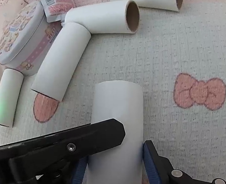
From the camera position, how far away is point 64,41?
0.565ft

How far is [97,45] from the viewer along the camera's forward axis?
19.6cm

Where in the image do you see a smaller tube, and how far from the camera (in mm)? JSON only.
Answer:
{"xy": [6, 98], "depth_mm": 208}

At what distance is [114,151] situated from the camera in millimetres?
98

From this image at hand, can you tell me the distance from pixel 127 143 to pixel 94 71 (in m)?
0.105

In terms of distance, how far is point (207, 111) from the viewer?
0.377 ft

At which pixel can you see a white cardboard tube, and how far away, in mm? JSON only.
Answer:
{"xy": [120, 104], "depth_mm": 110}

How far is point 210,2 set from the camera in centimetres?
15.2

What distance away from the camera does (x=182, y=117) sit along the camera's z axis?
0.123 m

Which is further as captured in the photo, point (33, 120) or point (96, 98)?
point (33, 120)

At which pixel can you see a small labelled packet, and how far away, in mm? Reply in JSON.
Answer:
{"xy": [56, 2], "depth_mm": 204}

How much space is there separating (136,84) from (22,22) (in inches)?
8.65

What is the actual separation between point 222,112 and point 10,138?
0.992ft

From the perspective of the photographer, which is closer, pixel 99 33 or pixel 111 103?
pixel 111 103

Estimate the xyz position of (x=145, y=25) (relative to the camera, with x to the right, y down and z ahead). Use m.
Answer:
(0.041, -0.084, 0.177)

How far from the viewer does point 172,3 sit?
15.1cm

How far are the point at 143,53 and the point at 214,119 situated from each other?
0.329 feet

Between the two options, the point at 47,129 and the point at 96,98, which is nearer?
the point at 96,98

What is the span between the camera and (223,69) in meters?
0.120

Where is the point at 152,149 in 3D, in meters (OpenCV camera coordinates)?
(0.028, 0.041, 0.099)
